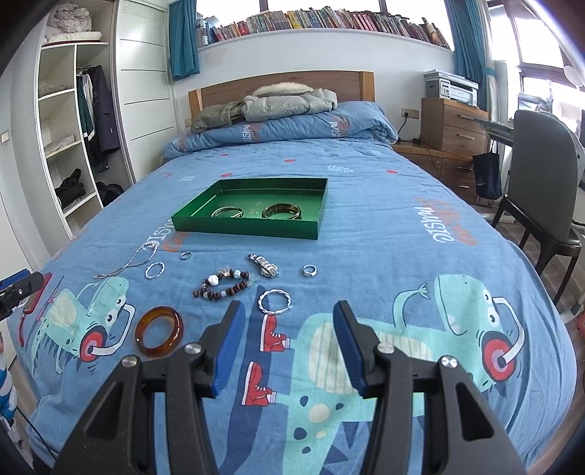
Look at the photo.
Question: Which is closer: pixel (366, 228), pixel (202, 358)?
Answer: When pixel (366, 228) and pixel (202, 358) are compared by distance to the camera, the closer is pixel (202, 358).

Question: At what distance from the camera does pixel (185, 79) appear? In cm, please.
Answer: The depth at pixel (185, 79) is 146.1 cm.

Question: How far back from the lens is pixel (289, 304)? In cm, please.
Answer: The camera is separated from pixel (289, 304) by 26.1 cm.

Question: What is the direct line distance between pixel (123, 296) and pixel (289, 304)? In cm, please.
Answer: The distance separating pixel (123, 296) and pixel (289, 304) is roughly 27.5 cm.

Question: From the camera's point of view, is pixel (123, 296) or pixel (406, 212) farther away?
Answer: Ranking pixel (406, 212) and pixel (123, 296) by depth, the farther comes out as pixel (406, 212).

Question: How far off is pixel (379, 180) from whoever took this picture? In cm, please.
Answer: Pixel (379, 180) appears at a camera distance of 60.3 cm.

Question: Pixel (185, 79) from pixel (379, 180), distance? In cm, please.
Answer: As the crow flies, pixel (185, 79) to pixel (379, 180) is 198.2 cm.

